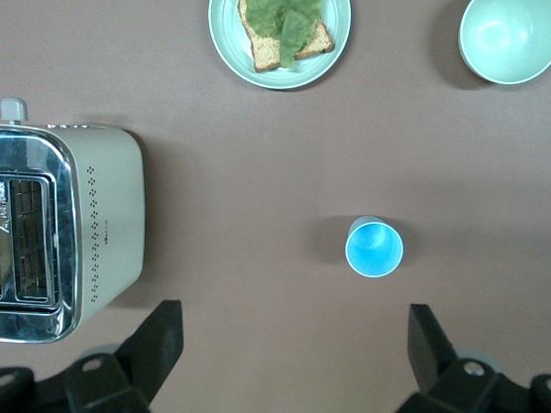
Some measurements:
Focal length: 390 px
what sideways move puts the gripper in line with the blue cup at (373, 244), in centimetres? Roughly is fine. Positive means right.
+9
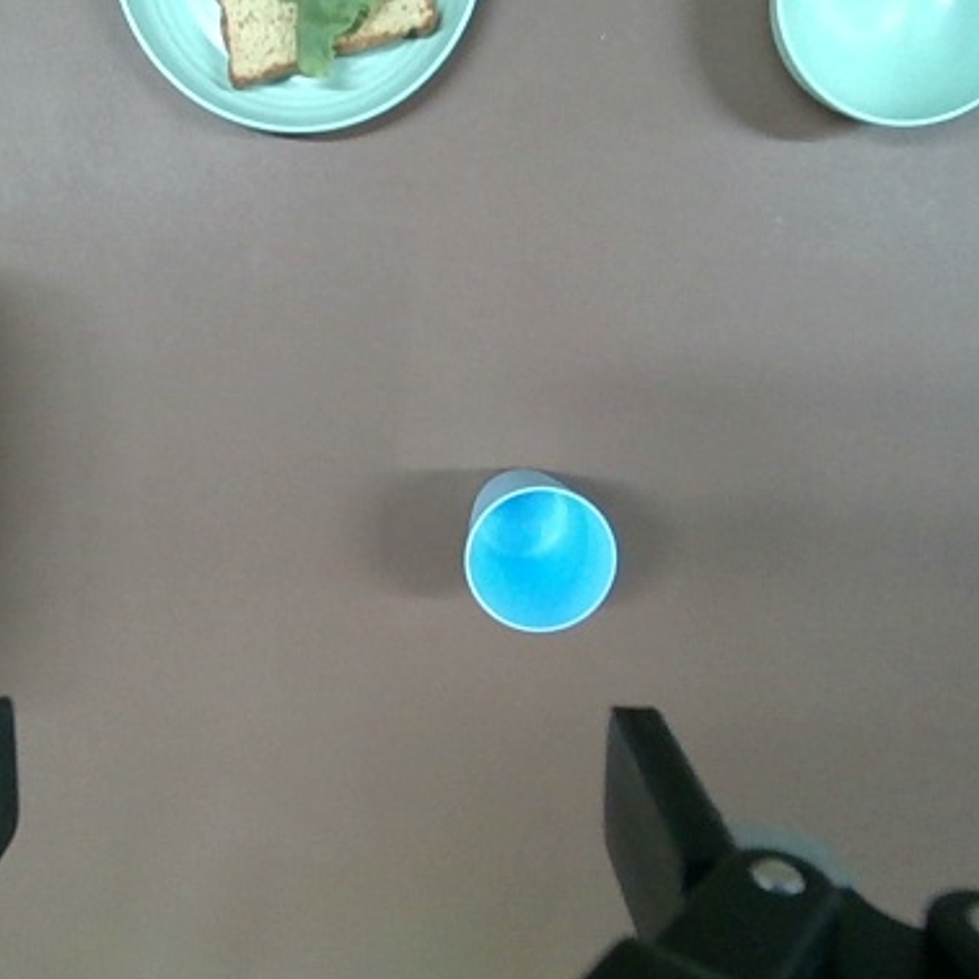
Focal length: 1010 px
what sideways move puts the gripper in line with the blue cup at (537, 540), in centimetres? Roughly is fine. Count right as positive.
+10
